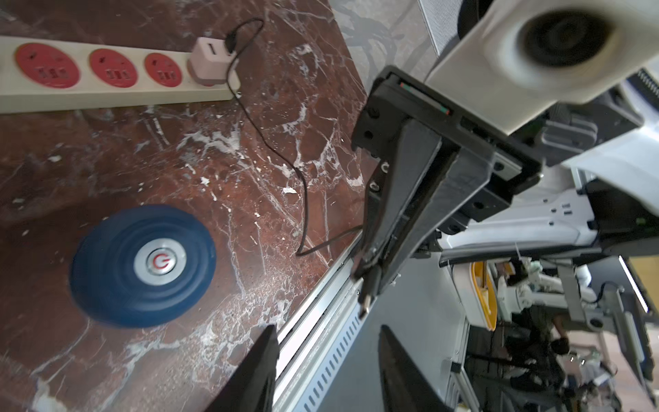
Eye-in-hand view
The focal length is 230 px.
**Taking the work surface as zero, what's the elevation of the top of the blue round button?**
Its top is 11.4 cm up.

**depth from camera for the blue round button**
I'd estimate 15.3 cm.

